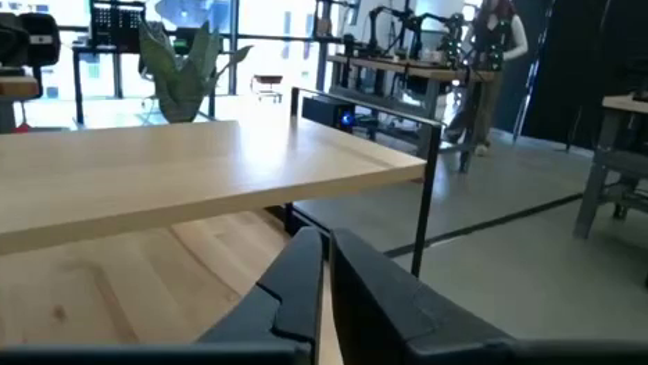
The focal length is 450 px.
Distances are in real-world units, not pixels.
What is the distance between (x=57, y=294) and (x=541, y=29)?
4278mm

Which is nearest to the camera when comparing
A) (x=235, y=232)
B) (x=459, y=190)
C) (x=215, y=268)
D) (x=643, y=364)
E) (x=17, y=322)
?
(x=643, y=364)

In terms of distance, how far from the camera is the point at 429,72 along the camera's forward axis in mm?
3270

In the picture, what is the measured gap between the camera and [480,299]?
1966 millimetres

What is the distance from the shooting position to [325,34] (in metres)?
4.194

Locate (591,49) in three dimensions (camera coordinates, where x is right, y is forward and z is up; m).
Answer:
(2.046, 3.582, 1.024)

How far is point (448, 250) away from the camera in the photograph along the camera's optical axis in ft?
7.685

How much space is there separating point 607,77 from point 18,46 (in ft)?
13.127

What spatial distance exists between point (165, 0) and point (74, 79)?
1.051m

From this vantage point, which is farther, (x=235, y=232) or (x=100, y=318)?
(x=235, y=232)

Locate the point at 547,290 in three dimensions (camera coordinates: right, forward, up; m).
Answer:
(0.985, 2.076, -0.479)

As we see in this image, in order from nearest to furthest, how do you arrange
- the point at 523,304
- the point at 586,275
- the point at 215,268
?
the point at 215,268, the point at 523,304, the point at 586,275

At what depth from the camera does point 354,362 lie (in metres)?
0.086

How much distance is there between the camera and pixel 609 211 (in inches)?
121.90

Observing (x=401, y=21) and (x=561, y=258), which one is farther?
(x=401, y=21)

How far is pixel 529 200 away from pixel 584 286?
1.051m

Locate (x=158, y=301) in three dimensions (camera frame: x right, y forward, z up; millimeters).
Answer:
(-138, 365, -99)

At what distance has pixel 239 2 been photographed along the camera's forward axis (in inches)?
154.02

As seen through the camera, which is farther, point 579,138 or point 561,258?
point 579,138

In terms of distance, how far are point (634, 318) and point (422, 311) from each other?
2319 millimetres

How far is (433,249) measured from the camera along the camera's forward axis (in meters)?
2.345

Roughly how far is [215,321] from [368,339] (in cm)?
30.1

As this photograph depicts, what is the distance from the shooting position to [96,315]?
33.8 cm
